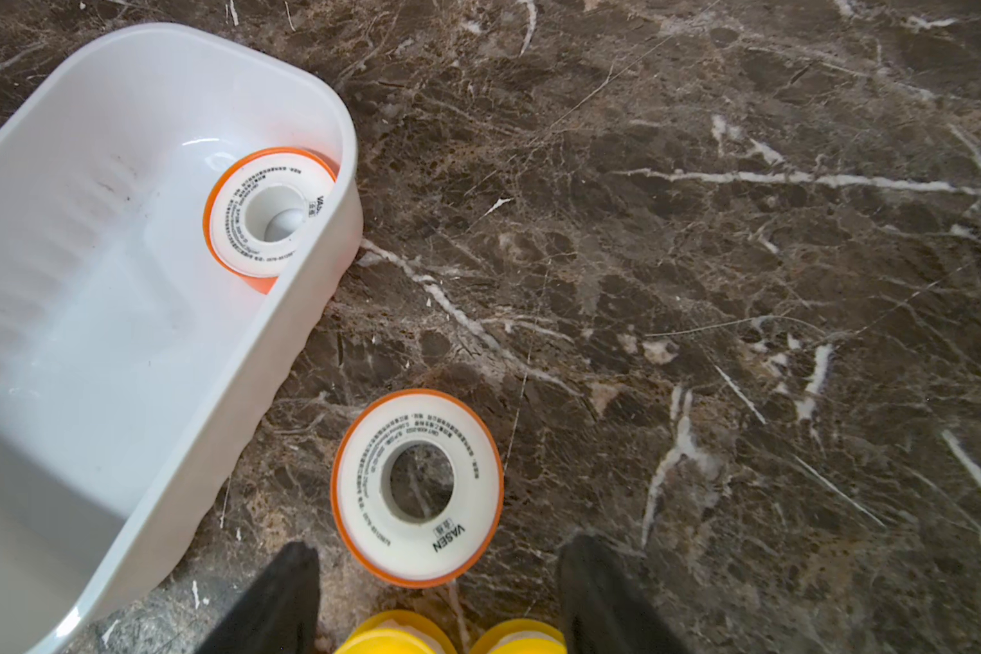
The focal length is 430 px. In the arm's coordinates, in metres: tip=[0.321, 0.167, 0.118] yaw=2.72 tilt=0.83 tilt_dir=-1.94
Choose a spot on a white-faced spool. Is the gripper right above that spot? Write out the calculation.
White-faced spool: at (418, 489)
Spot straight below the gripper: (451, 530)
Error right in the picture ≈ -0.016 m
Error up in the picture ≈ 0.015 m
Picture right, in the arm's axes = (cos(yaw), sin(yaw)) = (cos(2.72), sin(2.72)) = (-0.912, 0.409)
Picture up, in the arm's axes = (-sin(yaw), cos(yaw)) = (-0.409, -0.912)
Move = error right × picture right + error up × picture up = -0.016 × (-0.912, 0.409) + 0.015 × (-0.409, -0.912) = (0.008, -0.020) m
New position = tip + move = (0.321, 0.167) + (0.008, -0.020) = (0.329, 0.147) m
Distance to move = √(0.008² + (-0.020)²) = 0.022 m
Lined up (within 0.02 m)? 0.022 ≥ 0.02, so no
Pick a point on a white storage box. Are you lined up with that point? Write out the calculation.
White storage box: at (42, 305)
Spot straight below the gripper: (451, 530)
Error right in the picture ≈ -0.221 m
Error up in the picture ≈ 0.098 m
Picture right, in the arm's axes = (cos(yaw), sin(yaw)) = (cos(2.72), sin(2.72)) = (-0.912, 0.409)
Picture up, in the arm's axes = (-sin(yaw), cos(yaw)) = (-0.409, -0.912)
Move = error right × picture right + error up × picture up = -0.221 × (-0.912, 0.409) + 0.098 × (-0.409, -0.912) = (0.161, -0.180) m
New position = tip + move = (0.321, 0.167) + (0.161, -0.180) = (0.482, -0.013) m
Distance to move = √(0.161² + (-0.180)²) = 0.241 m
Lined up (within 0.02 m)? 0.241 ≥ 0.02, so no
